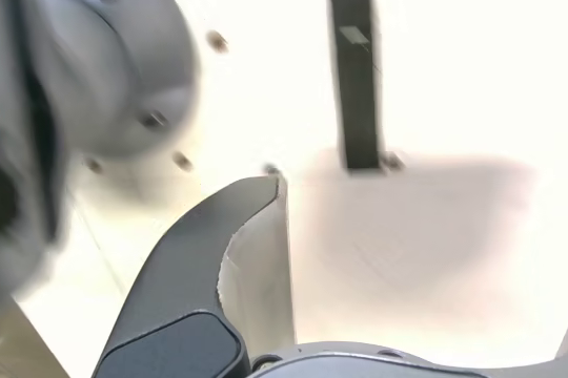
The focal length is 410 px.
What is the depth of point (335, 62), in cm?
18.6
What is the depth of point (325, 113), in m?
0.201
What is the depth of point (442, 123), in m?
0.193
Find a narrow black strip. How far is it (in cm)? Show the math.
Position in the image: (353, 70)
Edge pixels: (336, 68), (374, 66)
Size in pixels = sqrt((374 - 336)^2 + (68 - 66)^2) = 38 px
Real size ≈ 1.7 cm
Distance = focal length * real size / size in pixels = 410 * 1.7 / 38 = 18.3 cm
